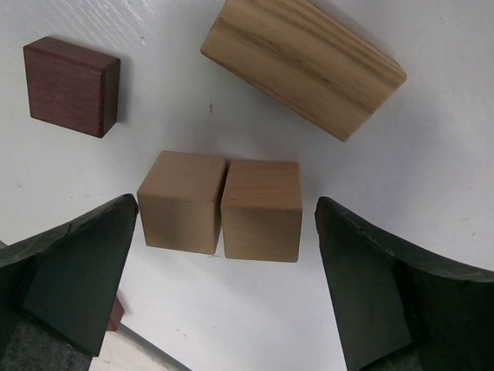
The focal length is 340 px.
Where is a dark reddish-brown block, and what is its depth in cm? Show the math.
Position in the image: (72, 80)
Endpoints: (57, 125), (81, 47)
Apparent span = sqrt((81 - 57)**2 + (125 - 47)**2) = 82 px
Physical span ~ 3.2 cm
Depth = focal length * physical span / apparent span = 340 * 3.2 / 82 = 13.3 cm
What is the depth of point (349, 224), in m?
0.107
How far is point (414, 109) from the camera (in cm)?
12.5
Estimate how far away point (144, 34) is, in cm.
12.2
